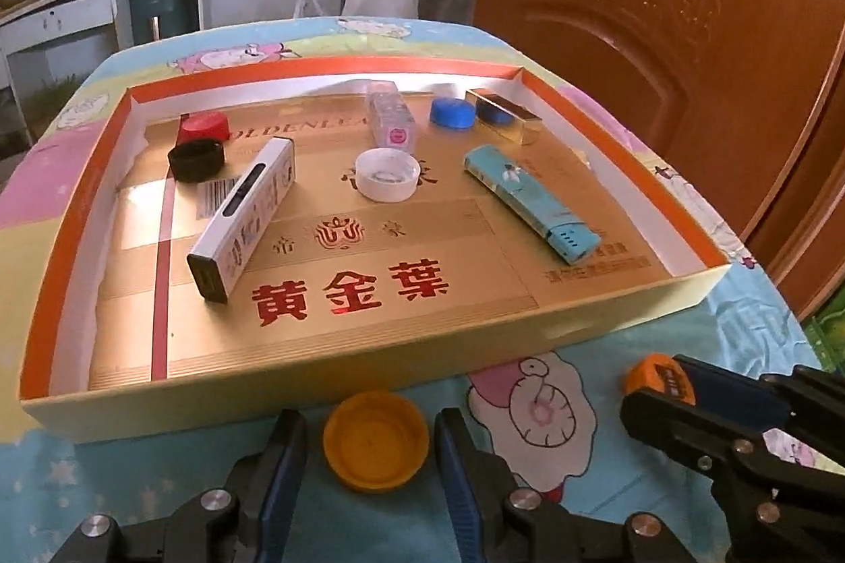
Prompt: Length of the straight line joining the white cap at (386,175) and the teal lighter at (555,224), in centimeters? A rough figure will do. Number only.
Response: 8

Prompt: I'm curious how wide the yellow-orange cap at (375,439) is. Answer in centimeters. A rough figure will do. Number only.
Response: 3

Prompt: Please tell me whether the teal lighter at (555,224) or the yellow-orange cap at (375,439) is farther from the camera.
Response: teal lighter

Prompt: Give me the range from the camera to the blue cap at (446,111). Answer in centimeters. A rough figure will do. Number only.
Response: 24

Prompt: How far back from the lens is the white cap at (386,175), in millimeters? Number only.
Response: 187

